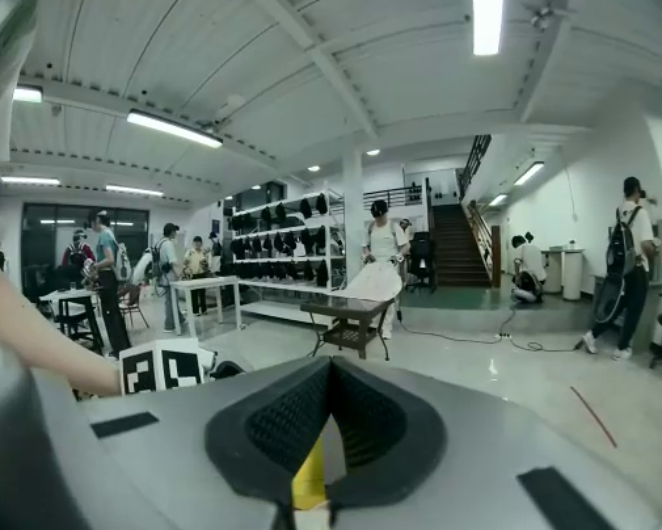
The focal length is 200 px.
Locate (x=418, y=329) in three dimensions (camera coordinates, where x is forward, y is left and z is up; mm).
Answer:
(2452, -1173, -876)

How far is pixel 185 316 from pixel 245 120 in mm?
3248

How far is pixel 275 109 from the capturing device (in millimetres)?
2018

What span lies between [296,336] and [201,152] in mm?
3296

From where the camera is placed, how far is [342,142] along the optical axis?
270.7cm

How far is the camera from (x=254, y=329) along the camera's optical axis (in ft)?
8.764

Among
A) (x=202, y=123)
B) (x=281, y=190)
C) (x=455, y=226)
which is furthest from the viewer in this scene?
(x=281, y=190)

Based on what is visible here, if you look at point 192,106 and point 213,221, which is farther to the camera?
point 213,221

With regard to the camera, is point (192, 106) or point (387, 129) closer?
point (192, 106)

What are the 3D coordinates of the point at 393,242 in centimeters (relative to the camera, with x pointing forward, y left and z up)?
(216.2, -71.1, 25.9)

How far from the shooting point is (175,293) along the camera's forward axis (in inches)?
87.71

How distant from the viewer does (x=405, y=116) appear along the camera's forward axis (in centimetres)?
213.7

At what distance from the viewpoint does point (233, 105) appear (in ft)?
5.068

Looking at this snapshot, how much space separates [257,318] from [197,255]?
1.552m

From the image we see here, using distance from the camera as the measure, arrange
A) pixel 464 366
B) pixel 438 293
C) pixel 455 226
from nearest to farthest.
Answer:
1. pixel 464 366
2. pixel 438 293
3. pixel 455 226

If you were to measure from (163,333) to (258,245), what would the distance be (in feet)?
6.229

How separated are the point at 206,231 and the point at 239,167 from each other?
8.836 feet

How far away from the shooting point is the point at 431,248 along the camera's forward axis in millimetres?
3403

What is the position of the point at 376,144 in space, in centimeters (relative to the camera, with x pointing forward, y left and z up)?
(250.8, -64.5, 170.6)

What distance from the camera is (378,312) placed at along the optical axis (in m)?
1.367

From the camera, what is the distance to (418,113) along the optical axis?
6.738ft

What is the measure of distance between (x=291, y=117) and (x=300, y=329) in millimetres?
2863

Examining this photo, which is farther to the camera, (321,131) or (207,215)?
(207,215)
